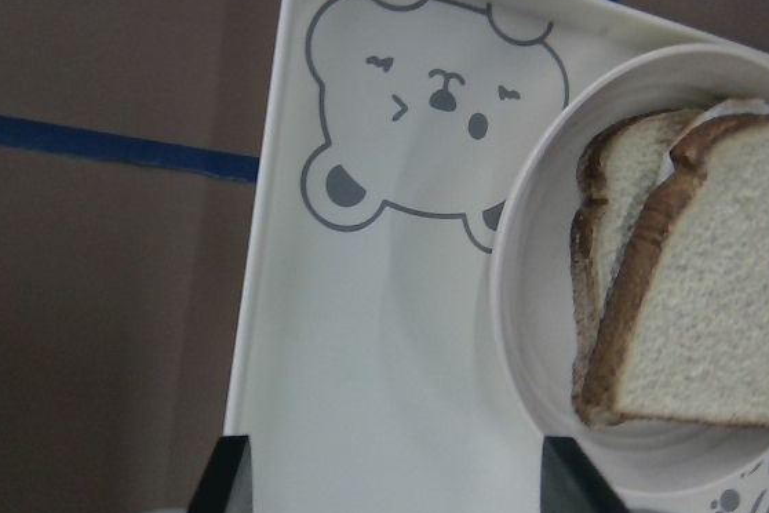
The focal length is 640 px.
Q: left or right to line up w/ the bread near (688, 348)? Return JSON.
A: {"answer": "right"}
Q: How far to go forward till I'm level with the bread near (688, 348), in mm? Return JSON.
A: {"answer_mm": 115}
